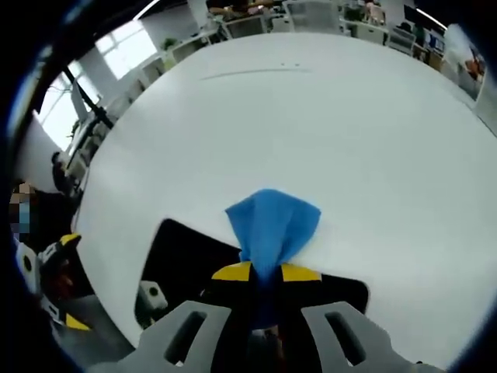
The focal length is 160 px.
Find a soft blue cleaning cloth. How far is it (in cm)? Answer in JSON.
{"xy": [273, 223], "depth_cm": 10.8}
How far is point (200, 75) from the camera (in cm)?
39.0
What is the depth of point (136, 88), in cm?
275.3
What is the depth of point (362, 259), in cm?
11.5
